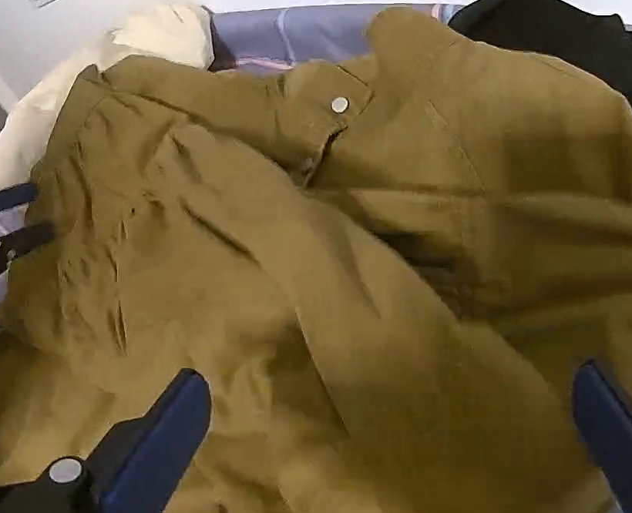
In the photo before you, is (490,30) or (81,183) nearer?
(490,30)

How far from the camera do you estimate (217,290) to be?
21.6 cm

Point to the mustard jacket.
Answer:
(356, 279)

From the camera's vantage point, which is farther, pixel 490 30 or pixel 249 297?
pixel 490 30

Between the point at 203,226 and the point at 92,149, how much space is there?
0.161 m

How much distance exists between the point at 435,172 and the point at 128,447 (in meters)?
0.191

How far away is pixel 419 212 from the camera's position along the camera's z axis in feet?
0.677

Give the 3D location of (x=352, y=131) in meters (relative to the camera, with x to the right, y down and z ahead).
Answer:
(0.020, -0.071, 0.264)

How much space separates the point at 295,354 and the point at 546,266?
105mm

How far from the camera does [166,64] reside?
0.347 metres

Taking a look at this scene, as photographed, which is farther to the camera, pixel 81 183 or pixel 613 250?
pixel 81 183

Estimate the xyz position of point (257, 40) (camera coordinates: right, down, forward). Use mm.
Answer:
(-69, -229, 469)

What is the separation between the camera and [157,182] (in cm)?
28.3

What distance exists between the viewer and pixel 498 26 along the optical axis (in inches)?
10.28

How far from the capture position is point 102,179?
0.318 meters

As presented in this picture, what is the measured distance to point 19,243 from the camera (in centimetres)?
32.2

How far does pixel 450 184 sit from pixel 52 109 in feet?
1.273

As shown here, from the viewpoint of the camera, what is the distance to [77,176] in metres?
0.332
